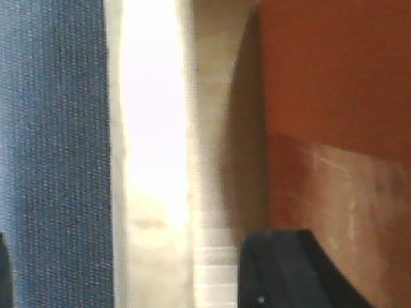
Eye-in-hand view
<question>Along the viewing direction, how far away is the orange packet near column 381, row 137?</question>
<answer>Approx. 13.4 cm.</answer>
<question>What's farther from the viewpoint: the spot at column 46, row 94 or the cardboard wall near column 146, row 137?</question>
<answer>The spot at column 46, row 94.</answer>
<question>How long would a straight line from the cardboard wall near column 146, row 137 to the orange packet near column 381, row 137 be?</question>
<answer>Approx. 7.0 cm.</answer>
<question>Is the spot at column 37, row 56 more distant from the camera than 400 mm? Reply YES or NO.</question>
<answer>NO.</answer>
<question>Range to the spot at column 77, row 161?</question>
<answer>Approx. 24.8 cm.</answer>
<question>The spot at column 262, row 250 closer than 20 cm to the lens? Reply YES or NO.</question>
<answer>YES.</answer>
